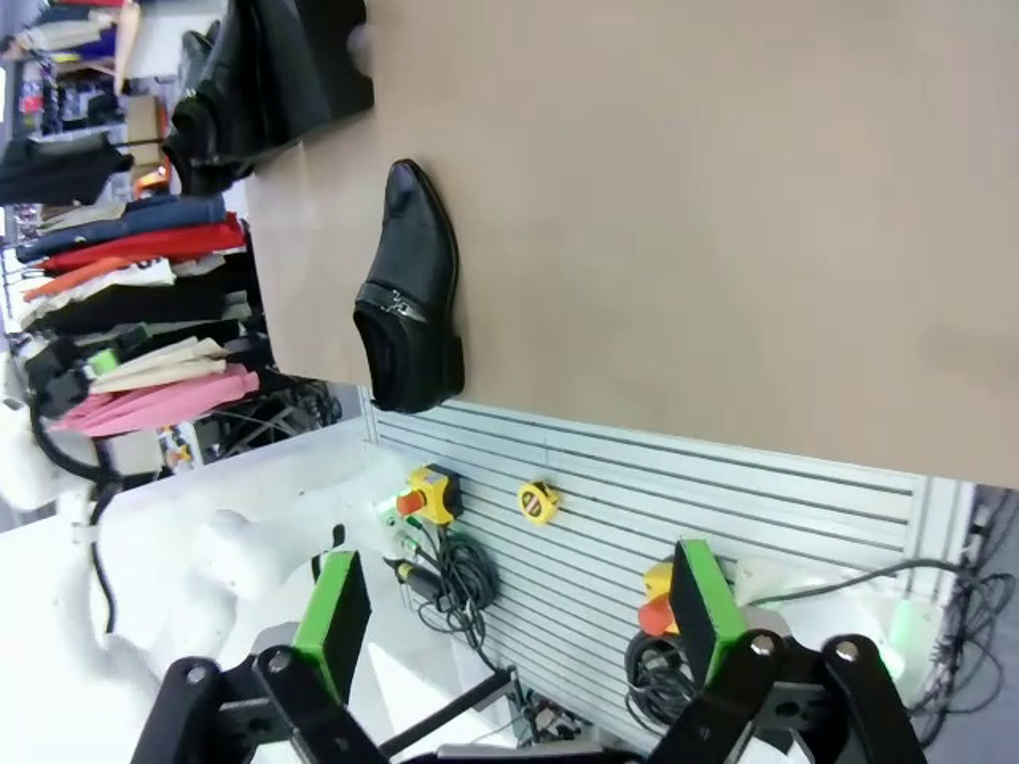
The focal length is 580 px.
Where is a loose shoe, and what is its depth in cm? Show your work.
Pixel: (411, 293)
Endpoints: (400, 159), (412, 412)
Span in the image = √((412 − 400)² + (412 − 159)²) = 253 px
Actual span ≈ 27.8 cm
Depth = focal length × actual span ÷ span in the image = 580 × 27.8 ÷ 253 = 63.7 cm
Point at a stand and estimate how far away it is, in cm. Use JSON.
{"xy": [311, 66], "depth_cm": 58.1}
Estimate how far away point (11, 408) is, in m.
0.52
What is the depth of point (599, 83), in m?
0.41
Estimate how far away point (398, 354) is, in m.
0.60
